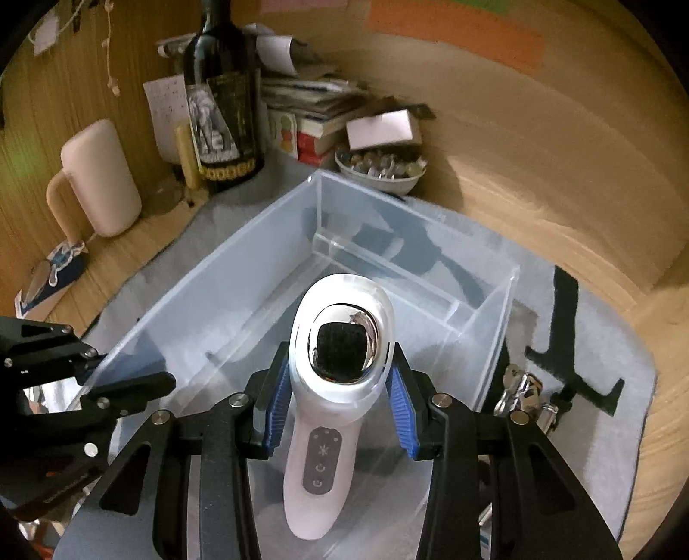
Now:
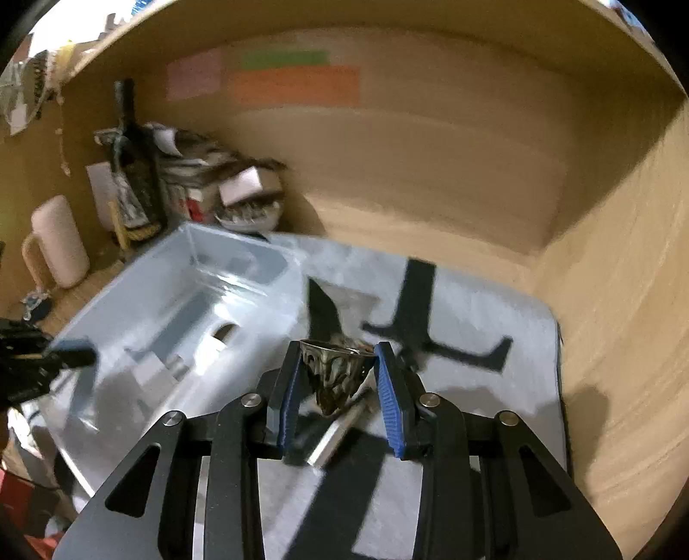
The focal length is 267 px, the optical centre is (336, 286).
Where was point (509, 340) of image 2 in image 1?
[622, 383]
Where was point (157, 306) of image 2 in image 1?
[263, 289]
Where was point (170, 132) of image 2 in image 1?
[285, 39]
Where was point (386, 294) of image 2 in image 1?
[542, 311]
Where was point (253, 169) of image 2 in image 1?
[403, 112]
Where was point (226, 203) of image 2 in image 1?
[355, 147]
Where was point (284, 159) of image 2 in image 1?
[433, 108]
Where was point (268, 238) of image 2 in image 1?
[411, 205]
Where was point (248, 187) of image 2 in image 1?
[392, 133]
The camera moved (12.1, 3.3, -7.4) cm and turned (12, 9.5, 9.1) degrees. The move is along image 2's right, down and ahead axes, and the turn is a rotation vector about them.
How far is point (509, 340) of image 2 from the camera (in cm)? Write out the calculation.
In image 1: (622, 383)
Lens distortion: too large to triangulate
Estimated depth ≈ 26.1 cm
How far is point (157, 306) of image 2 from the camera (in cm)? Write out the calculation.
In image 1: (263, 289)
Lens distortion: too large to triangulate
Estimated depth ≈ 25.9 cm
